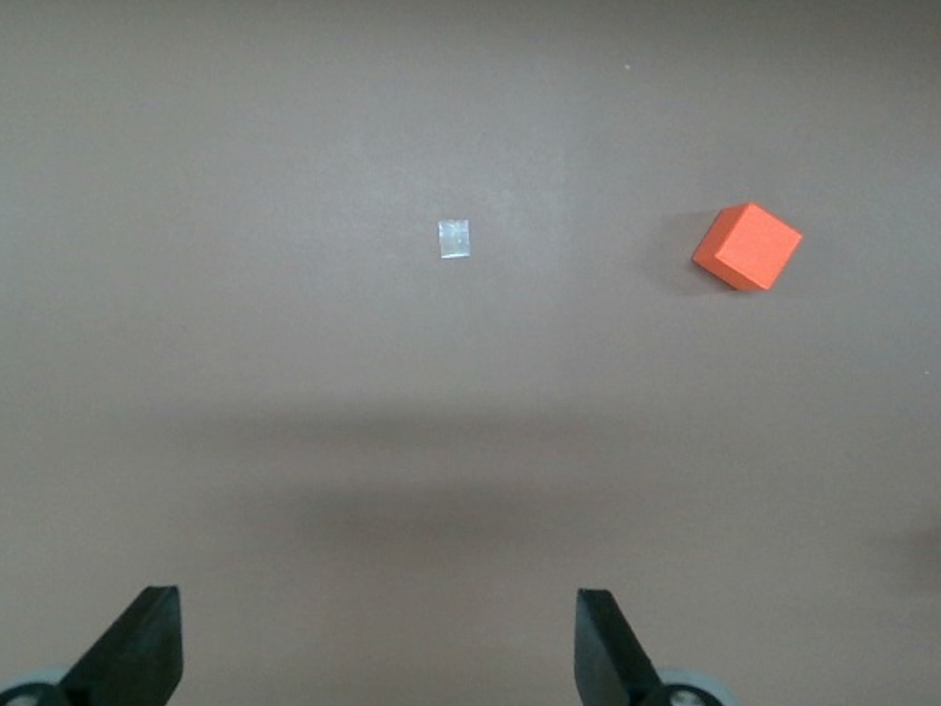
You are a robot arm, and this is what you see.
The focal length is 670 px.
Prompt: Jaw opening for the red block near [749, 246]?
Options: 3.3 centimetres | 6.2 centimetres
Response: 6.2 centimetres

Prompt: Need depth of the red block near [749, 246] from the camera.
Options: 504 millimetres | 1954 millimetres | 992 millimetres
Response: 504 millimetres

